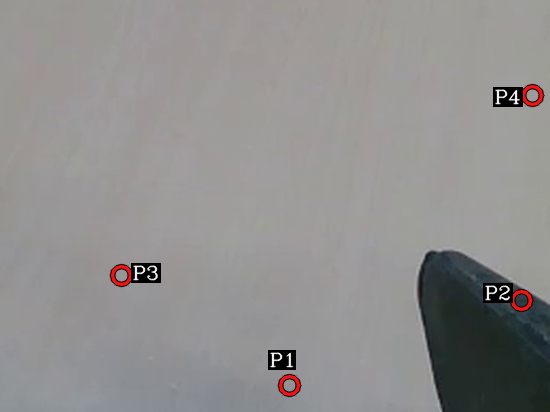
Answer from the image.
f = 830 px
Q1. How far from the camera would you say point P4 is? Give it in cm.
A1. 26 cm, roughly.

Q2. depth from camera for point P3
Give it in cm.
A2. The camera is 23 cm from point P3.

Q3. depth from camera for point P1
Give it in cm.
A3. Its depth is about 21 cm.

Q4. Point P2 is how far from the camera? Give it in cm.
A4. 12 cm, roughly.

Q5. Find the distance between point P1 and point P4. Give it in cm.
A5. Estimated: 12 cm.

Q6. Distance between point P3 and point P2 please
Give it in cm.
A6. Straight line: 14 cm.

